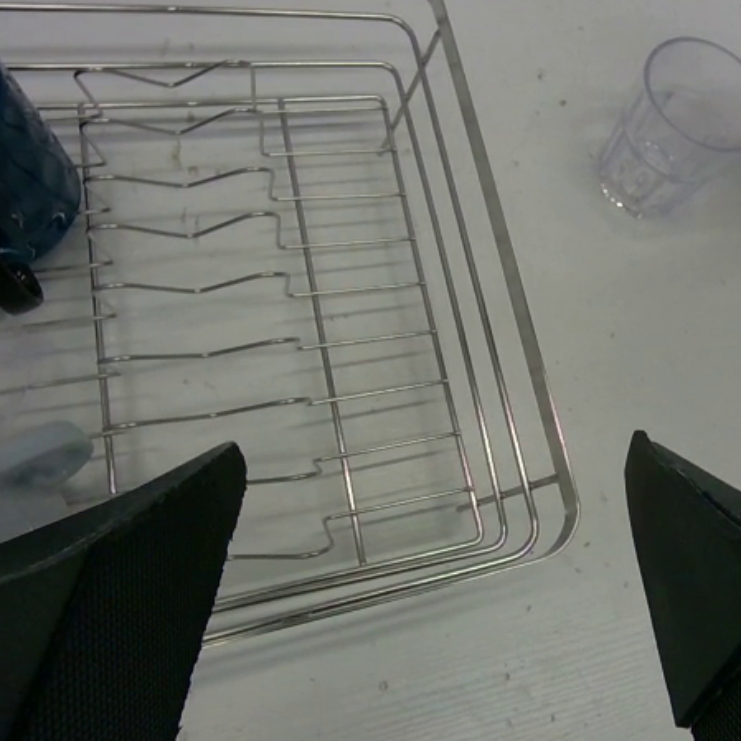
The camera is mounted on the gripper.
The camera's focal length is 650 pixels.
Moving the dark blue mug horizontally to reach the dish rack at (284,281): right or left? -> Right.
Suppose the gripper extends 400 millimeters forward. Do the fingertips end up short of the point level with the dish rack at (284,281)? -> No.
